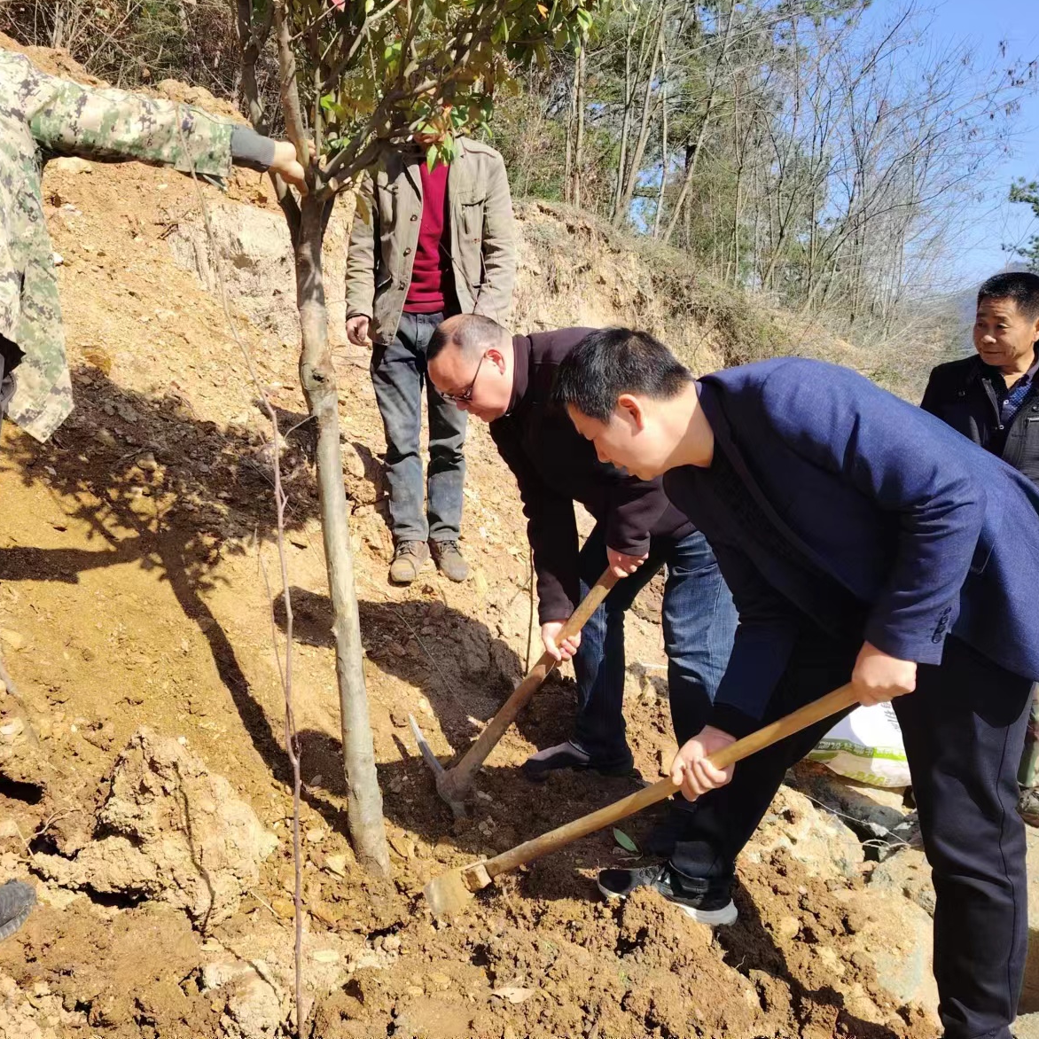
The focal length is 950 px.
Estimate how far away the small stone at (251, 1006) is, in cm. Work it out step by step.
Endpoints: (255, 973), (255, 1038)
Real size ≈ 13.9 cm
Size in pixels = 1038 − 973 = 65 px
Distance = focal length × real size / size in pixels = 950 × 13.9 / 65 = 203.2 cm
